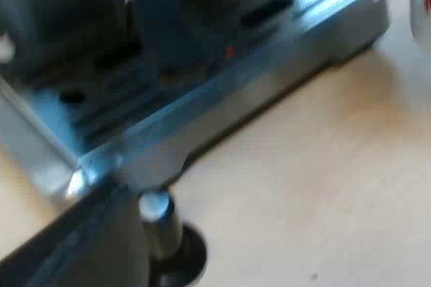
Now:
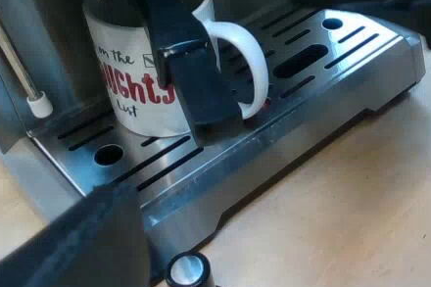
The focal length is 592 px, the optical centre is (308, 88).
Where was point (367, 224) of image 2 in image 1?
[329, 167]
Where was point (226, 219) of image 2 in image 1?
[192, 159]
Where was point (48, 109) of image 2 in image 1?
[10, 49]
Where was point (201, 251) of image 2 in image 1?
[168, 188]
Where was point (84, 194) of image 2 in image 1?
[51, 136]
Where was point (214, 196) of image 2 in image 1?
[179, 139]
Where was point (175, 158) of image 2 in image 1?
[140, 100]
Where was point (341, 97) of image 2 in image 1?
[306, 45]
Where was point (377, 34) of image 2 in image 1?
out of view
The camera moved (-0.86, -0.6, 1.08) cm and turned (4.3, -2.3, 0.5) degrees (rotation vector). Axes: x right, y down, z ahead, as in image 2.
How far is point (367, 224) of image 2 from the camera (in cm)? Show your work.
Match in image 1: (329, 167)
Lens distortion: small
With the camera's turn undone = (329, 167) rotated by (-4.3, 2.3, -0.5) degrees = (354, 213)
Shift in x = 354 - 367 = -13 px
Pixels from centre = 354 - 308 = 46 px
Depth = (focal length * move right - pixels from centre * move ahead) / shift = (592 * (-0.86) - 46 * 1.08) / (-13) = (-509.12 - 49.68) / (-13) = -558.8 / (-13) = 43.0 cm
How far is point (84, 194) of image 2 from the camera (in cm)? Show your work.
Match in image 1: (51, 136)
Lens distortion: small
With the camera's turn undone = (51, 136) rotated by (-4.3, 2.3, -0.5) degrees = (77, 182)
Shift in y = 182 - 194 = -12 px
Pixels from centre = 182 - 88 = 94 px
Depth = (focal length * move down - pixels from centre * move ahead) / shift = (592 * (-0.6) - 94 * 1.08) / (-12) = (-355.2 - 101.52) / (-12) = -456.72 / (-12) = 38.1 cm
